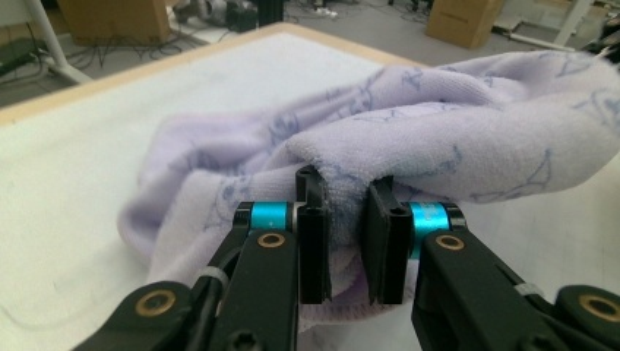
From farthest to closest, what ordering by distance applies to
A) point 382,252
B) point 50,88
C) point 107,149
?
point 50,88, point 107,149, point 382,252

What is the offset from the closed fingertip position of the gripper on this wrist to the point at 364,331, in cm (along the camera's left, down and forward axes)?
(-2.2, 8.2, 6.9)

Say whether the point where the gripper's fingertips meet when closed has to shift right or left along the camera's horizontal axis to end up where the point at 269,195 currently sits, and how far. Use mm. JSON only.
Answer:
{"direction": "left", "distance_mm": 23}

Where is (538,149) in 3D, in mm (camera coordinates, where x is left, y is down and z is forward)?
(-68, -8, 94)

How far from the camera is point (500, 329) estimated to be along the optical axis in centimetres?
4.8

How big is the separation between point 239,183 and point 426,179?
67mm

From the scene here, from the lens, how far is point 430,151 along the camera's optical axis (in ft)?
0.309

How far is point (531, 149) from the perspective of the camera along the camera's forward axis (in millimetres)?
94

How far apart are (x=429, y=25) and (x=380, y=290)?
2961 mm

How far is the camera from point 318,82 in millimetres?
413

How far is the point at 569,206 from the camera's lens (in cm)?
27.5

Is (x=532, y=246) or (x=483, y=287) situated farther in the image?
(x=532, y=246)

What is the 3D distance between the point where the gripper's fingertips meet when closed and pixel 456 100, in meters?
0.095

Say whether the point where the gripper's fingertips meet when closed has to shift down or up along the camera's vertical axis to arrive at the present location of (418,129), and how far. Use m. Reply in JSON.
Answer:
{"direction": "up", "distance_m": 0.022}

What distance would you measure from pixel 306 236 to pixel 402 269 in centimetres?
2.6

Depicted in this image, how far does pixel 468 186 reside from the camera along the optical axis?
0.097 m

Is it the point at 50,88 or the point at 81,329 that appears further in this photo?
the point at 50,88

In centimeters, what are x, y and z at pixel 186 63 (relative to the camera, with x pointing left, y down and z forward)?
(16.6, -15.0, 42.4)

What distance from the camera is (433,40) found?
255.9cm

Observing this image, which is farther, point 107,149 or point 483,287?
point 107,149

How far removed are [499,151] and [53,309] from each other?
0.759 feet

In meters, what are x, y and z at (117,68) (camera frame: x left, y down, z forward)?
(1.077, -0.601, 1.762)

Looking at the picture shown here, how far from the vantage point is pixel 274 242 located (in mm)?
74

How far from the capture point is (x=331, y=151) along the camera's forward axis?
0.314ft

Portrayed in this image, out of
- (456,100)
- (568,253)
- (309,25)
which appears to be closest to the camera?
(456,100)

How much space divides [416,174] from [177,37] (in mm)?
2435

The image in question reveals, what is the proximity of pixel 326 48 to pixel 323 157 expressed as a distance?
1.493 feet
